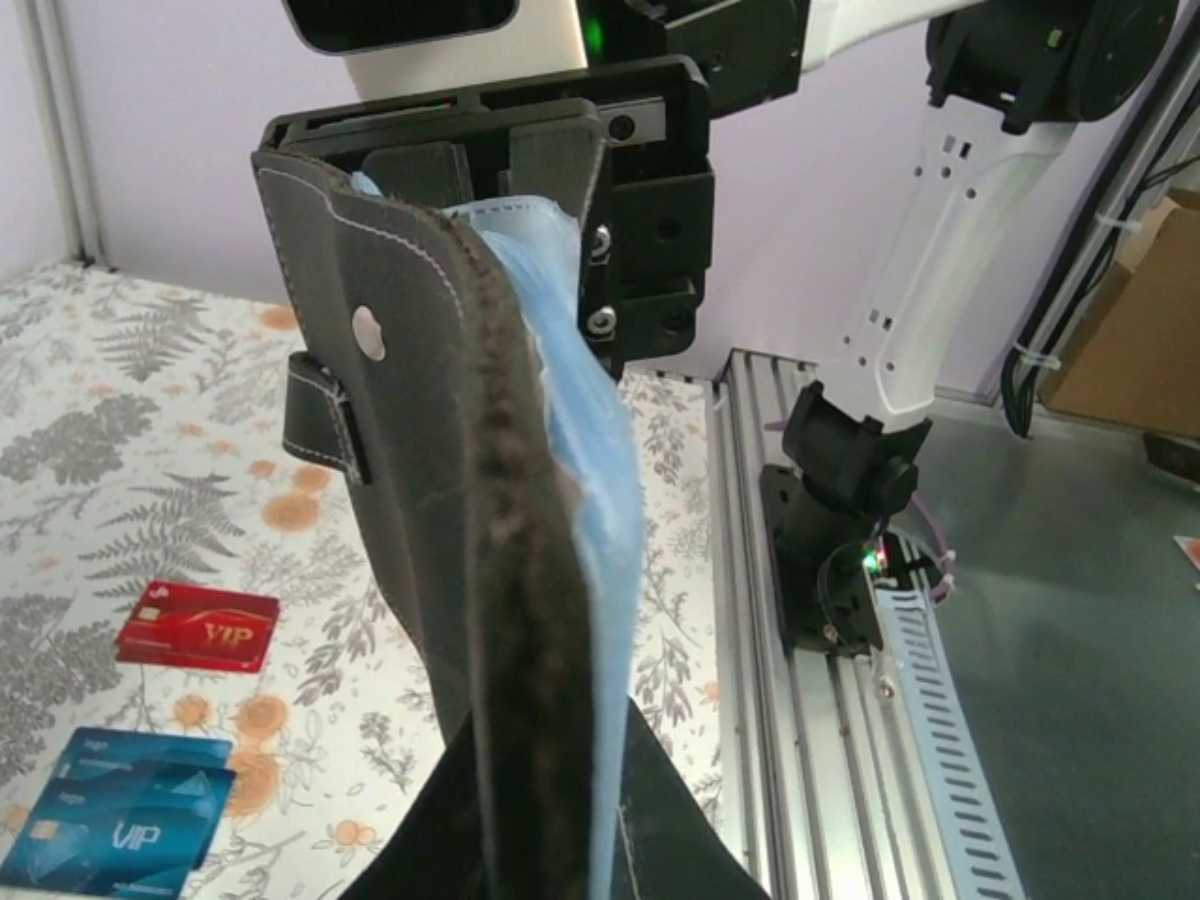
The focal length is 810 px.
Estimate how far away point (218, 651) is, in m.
0.493
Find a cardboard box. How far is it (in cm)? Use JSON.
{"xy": [1199, 351], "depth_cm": 80.9}
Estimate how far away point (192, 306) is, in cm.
81.2
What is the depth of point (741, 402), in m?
0.808
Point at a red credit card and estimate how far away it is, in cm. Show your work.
Position in the image: (194, 627)
Opposite edges: (128, 620), (270, 634)
Span in the image = sqrt((270 - 128)**2 + (634 - 620)**2) = 143 px
Physical span ~ 8.8 cm
Depth = focal length * physical span / span in the image = 810 * 8.8 / 143 = 49.8 cm
